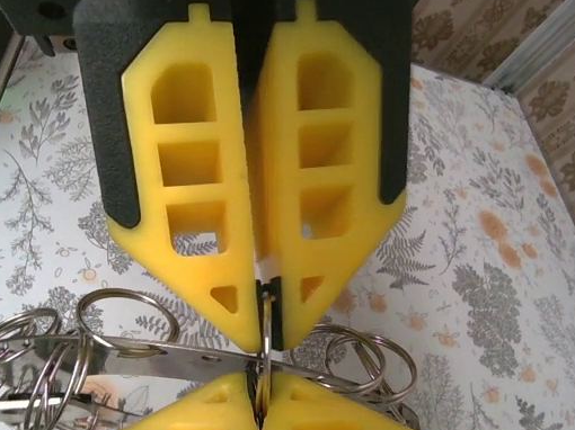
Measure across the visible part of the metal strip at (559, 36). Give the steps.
True size: about 5.4 cm
Opposite edges: (544, 21), (568, 45)
Size in pixels = sqrt((568 - 544)^2 + (45 - 21)^2) = 34 px
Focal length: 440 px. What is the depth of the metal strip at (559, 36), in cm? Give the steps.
Distance from the camera = focal length * true size / size in pixels = 440 * 5.4 / 34 = 69.9 cm
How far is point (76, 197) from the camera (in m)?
0.37
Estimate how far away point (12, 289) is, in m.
0.31
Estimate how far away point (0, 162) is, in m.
0.36
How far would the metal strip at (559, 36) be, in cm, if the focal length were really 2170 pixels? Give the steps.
Distance from the camera = focal length * true size / size in pixels = 2170 * 5.4 / 34 = 344.6 cm
